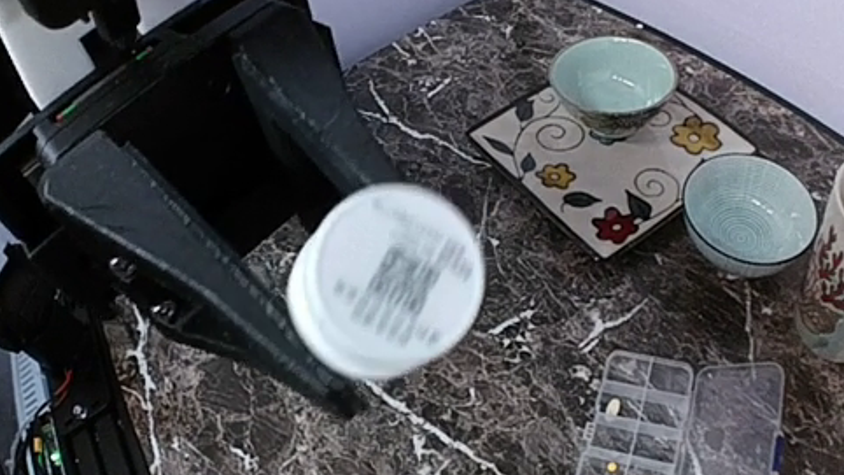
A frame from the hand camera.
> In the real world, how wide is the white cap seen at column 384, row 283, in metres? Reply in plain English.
Around 0.029 metres across.
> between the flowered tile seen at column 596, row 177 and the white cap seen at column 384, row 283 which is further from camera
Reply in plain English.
The flowered tile, I'd say.
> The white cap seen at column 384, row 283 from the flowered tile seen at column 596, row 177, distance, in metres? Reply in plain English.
My estimate is 0.478 metres.
